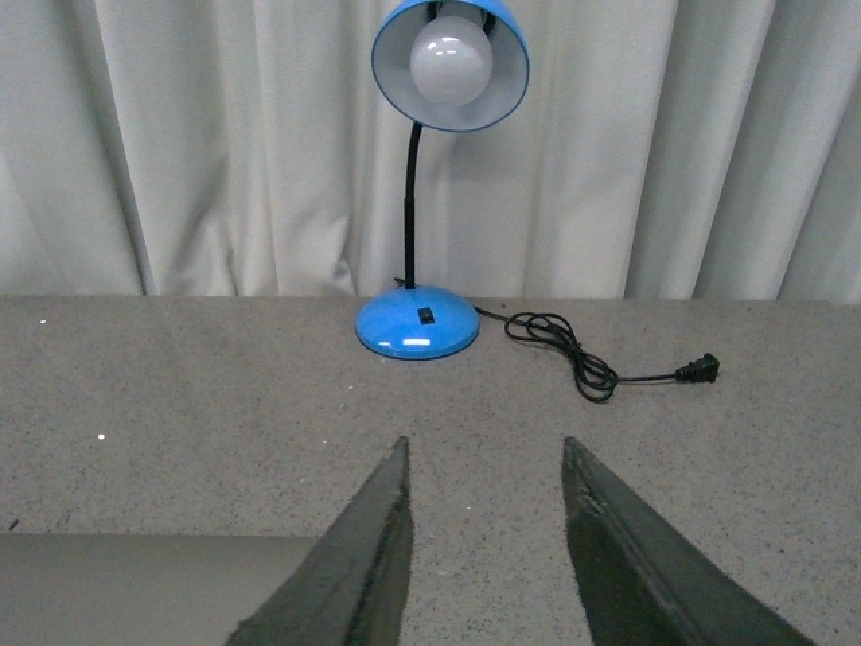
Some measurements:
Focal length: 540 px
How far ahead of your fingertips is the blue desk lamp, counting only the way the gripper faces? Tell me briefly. Still 13.3 in.
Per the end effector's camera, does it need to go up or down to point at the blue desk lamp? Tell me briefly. Up, toward the blue desk lamp.
